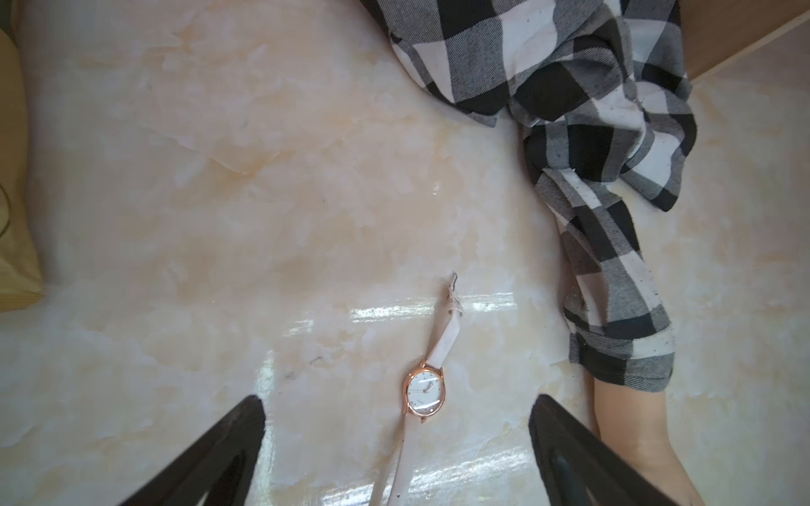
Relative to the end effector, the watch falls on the right.
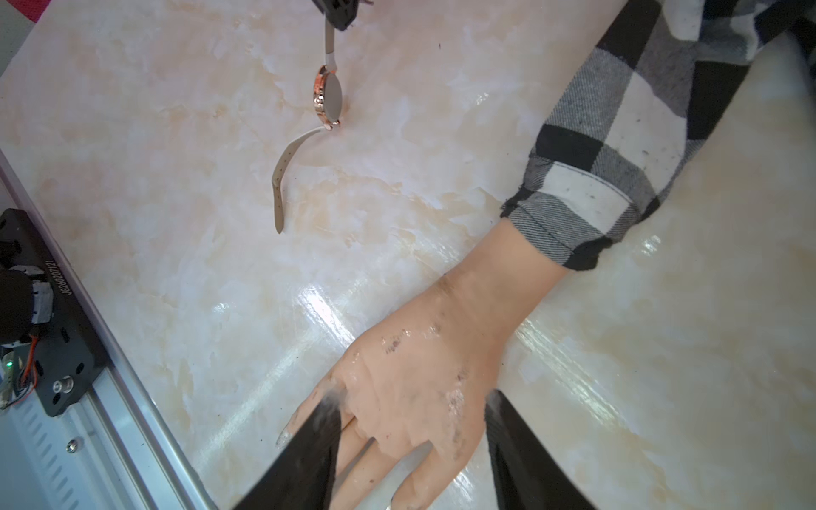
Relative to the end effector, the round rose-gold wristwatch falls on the left.
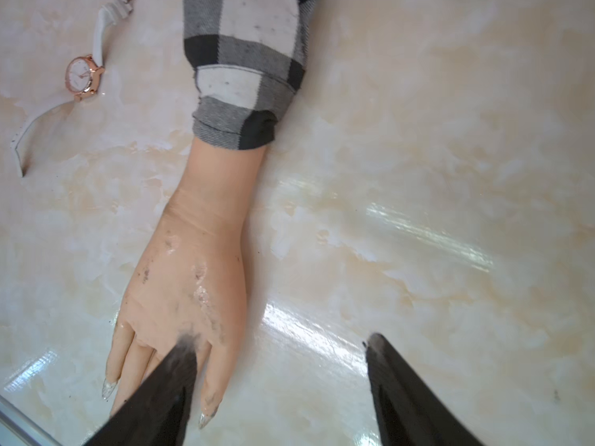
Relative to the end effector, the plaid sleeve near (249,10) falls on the left.
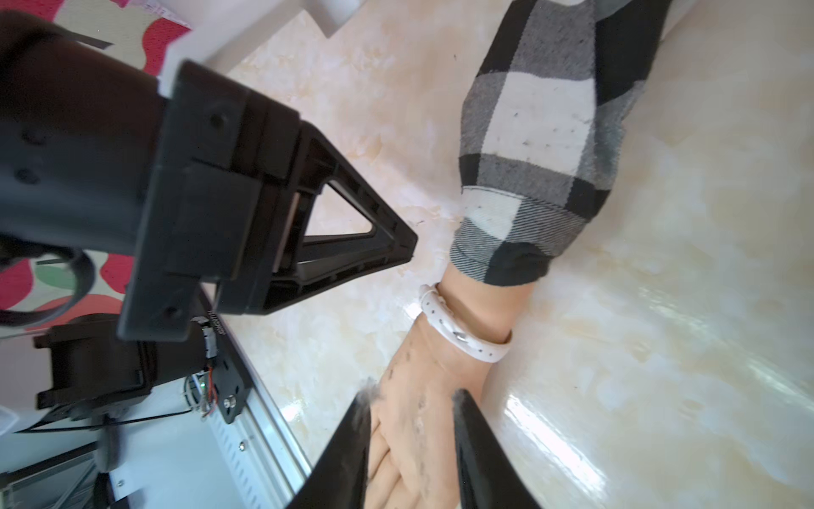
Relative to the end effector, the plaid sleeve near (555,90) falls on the right.
